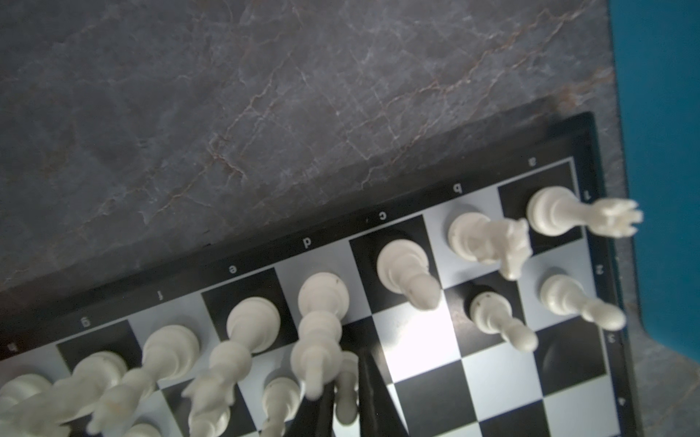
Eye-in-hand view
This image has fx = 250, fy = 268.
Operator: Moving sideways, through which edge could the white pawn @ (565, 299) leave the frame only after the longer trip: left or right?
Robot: Left.
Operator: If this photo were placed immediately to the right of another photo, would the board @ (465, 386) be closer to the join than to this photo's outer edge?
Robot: No.
